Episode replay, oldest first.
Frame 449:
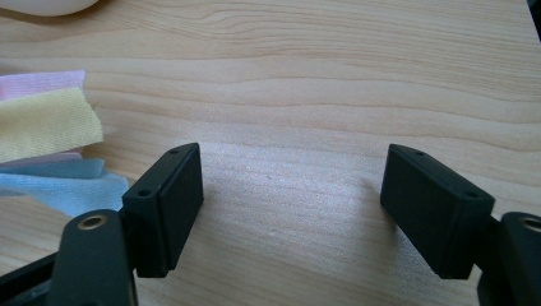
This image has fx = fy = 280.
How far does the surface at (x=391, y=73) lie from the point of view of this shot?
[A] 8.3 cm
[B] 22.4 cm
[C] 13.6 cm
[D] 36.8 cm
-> C
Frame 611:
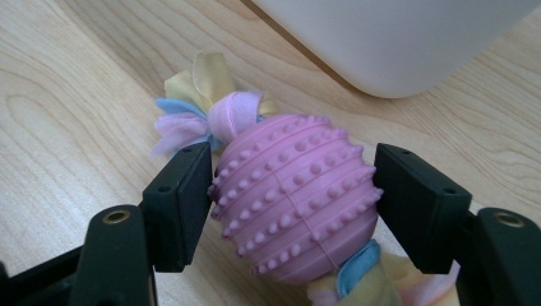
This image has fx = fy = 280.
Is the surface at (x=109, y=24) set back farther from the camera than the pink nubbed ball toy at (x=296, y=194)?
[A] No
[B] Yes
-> B
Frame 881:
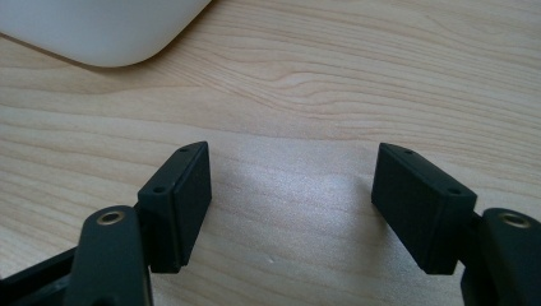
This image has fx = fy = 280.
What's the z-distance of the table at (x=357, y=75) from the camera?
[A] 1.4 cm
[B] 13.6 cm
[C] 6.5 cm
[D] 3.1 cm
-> B
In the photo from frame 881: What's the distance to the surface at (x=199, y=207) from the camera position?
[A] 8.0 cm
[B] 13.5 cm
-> A
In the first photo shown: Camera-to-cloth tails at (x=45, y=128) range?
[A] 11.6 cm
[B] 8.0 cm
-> B
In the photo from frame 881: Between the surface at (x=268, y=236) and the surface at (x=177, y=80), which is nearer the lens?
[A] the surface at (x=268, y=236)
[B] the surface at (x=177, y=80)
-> A
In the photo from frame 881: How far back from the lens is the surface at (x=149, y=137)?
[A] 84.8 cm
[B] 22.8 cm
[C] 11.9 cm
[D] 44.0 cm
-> C
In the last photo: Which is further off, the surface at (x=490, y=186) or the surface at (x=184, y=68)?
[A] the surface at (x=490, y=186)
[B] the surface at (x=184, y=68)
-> B
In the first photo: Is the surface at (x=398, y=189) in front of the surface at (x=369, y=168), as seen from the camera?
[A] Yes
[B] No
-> A
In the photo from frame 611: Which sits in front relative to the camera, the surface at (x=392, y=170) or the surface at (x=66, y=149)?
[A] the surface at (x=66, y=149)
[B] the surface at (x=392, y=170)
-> B
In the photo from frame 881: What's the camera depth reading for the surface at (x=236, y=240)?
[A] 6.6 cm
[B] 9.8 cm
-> B
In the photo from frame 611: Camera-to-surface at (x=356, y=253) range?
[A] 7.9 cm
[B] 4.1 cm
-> A
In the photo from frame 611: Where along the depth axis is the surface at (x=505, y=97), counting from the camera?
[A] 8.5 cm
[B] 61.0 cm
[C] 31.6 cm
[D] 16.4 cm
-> D
